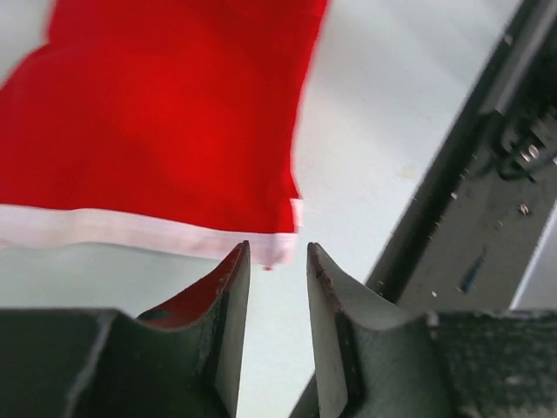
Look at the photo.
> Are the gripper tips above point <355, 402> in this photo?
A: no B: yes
B
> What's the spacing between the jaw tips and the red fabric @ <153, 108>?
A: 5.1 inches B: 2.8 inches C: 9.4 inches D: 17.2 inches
A
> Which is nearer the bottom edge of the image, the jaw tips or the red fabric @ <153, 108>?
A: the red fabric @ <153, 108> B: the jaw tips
B
